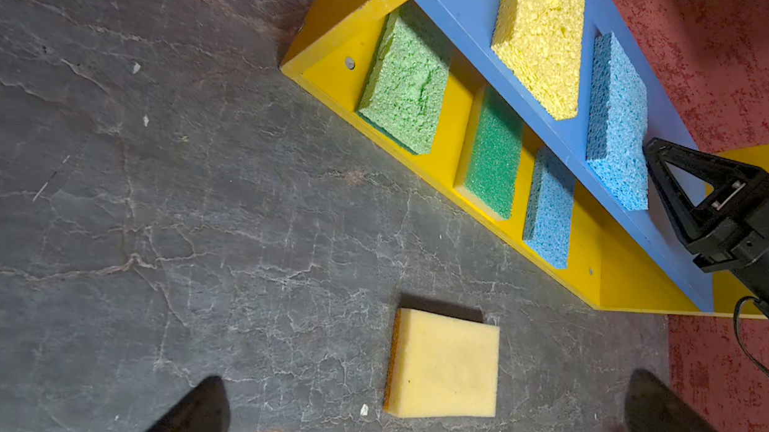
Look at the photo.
Is the gripper pointing at the light green sponge at (400, 104) tightly enough, meaning within 5 centimeters?
yes
If the end effector travels 18 centimeters straight along where it's pointed, does it stop short of the light green sponge at (400, 104)?
yes
